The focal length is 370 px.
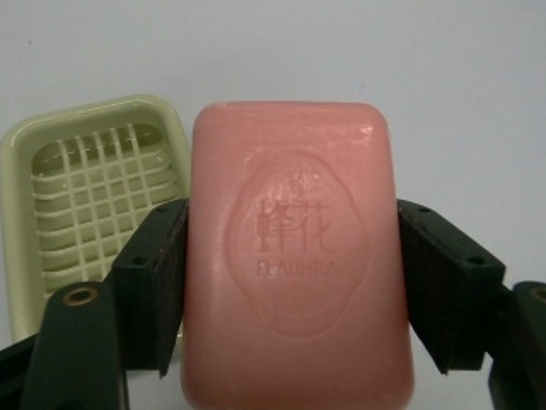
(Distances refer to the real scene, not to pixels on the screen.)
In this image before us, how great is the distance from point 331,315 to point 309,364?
11mm

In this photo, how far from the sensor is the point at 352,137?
0.284 feet

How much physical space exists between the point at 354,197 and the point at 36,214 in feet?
0.483

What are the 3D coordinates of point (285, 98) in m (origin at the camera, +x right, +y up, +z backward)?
(0.008, 0.066, -0.230)

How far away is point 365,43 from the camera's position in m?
0.257

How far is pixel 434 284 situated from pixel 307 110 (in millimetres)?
46

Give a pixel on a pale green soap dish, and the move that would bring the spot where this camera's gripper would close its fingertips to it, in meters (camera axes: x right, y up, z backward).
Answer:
(92,205), offset (-0.088, 0.007, -0.057)

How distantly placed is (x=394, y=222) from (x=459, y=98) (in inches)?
7.87

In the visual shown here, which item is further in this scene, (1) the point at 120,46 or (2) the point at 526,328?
(1) the point at 120,46

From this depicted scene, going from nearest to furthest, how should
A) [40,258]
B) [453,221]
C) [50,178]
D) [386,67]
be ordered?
[40,258]
[50,178]
[453,221]
[386,67]

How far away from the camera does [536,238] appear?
0.214 m

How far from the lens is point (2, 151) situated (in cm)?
15.9

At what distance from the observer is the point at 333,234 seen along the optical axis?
80 millimetres

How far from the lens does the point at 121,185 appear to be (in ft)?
0.580

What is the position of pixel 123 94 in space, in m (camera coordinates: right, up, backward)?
(-0.090, 0.066, -0.216)

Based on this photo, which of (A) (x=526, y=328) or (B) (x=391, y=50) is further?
(B) (x=391, y=50)

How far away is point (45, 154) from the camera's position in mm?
175

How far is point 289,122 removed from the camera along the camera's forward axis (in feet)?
0.279
